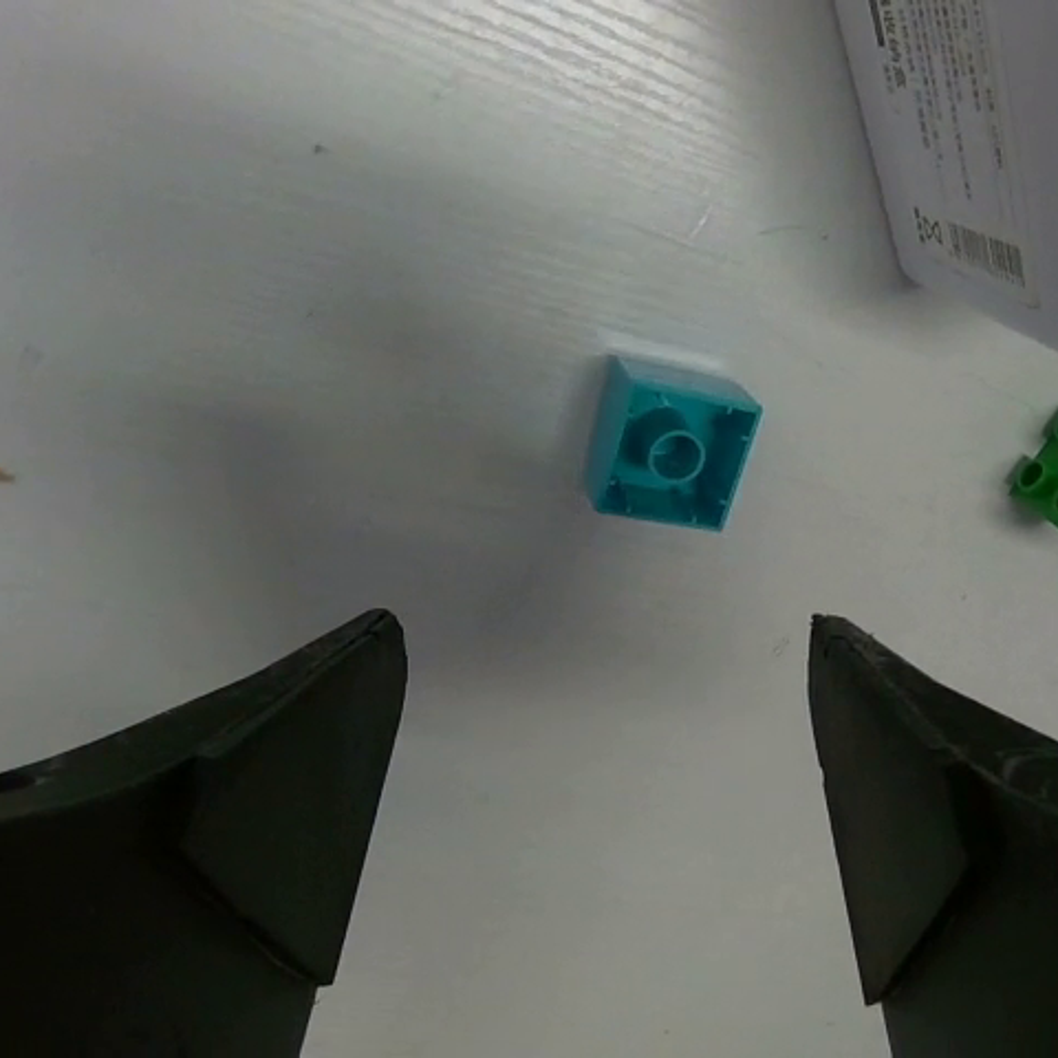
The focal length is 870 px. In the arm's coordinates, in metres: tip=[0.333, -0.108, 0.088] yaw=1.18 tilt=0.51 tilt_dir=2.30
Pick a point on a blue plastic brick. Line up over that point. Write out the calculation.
Blue plastic brick: at (673, 439)
Going straight down, the gripper lands at: (543, 483)
Gap right in the image ~ 0.027 m
Gap up in the image ~ 0.016 m
Image right, in the arm's axes = (cos(yaw), sin(yaw)) = (cos(1.18), sin(1.18)) = (0.381, 0.925)
Image up, in the arm's axes = (-sin(yaw), cos(yaw)) = (-0.925, 0.381)
Move = gap right * image right + gap up * image up = 0.027 * (0.381, 0.925) + 0.016 * (-0.925, 0.381) = (-0.005, 0.031) m
New position = tip + move = (0.333, -0.108) + (-0.005, 0.031) = (0.328, -0.077) m
Distance to move = sqrt((-0.005)**2 + 0.031**2) = 0.031 m
Lined up before moving (within 0.02 m)? 0.031 >= 0.02, so no
